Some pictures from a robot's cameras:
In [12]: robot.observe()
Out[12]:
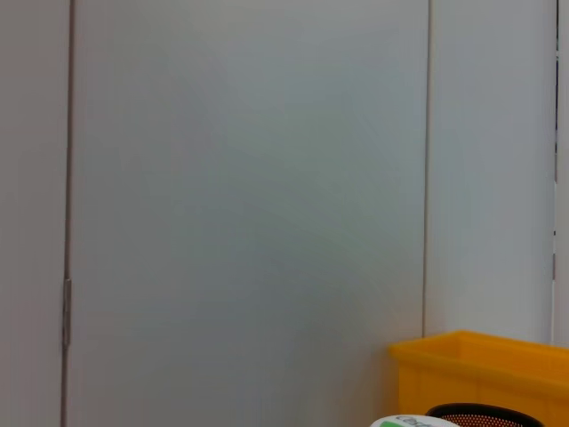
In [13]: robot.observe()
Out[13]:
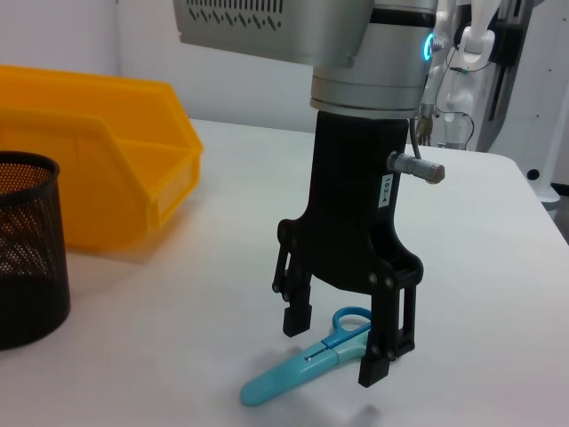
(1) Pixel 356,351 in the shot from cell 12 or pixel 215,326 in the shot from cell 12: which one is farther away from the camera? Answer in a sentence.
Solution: Seen from the camera, of pixel 356,351 in the shot from cell 12 and pixel 215,326 in the shot from cell 12 the further one is pixel 356,351 in the shot from cell 12.
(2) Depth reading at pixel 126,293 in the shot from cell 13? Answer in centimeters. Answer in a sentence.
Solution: Pixel 126,293 in the shot from cell 13 has a depth from the camera of 41.1cm.
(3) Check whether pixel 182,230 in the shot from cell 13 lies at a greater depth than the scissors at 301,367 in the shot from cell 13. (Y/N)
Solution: Y
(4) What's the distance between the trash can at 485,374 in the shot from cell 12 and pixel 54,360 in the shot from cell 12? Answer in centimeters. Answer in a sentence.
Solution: Taking depth into account, the trash can at 485,374 in the shot from cell 12 and pixel 54,360 in the shot from cell 12 are 35.6cm apart.
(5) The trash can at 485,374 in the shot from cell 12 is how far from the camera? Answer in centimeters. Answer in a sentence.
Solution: Relative to the camera, the trash can at 485,374 in the shot from cell 12 sits at a depth of 48.5cm.
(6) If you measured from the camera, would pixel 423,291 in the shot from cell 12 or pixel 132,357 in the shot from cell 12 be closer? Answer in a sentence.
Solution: Looking at pixel 423,291 in the shot from cell 12 and pixel 132,357 in the shot from cell 12, the camera sits closer to pixel 132,357 in the shot from cell 12.
